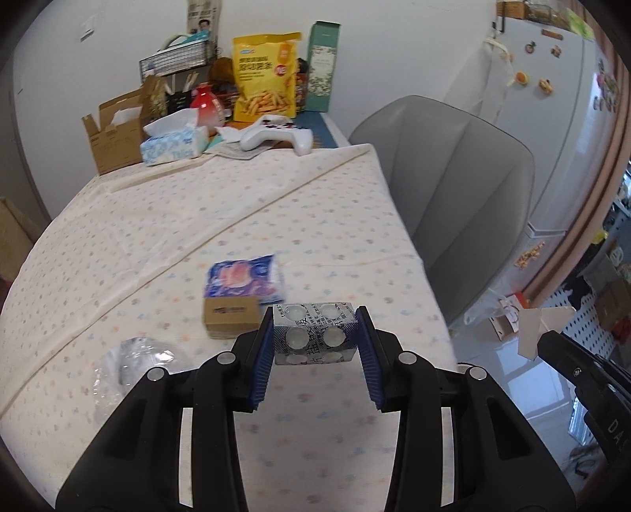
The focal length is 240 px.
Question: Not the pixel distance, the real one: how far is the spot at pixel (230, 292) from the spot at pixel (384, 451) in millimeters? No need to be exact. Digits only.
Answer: 183

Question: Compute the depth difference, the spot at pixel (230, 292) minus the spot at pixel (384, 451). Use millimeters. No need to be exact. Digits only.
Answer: 68

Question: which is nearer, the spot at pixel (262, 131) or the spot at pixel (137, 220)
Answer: spot at pixel (137, 220)

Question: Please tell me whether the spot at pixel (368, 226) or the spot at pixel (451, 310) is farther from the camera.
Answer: spot at pixel (451, 310)

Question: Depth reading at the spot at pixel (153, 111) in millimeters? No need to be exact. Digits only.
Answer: 437

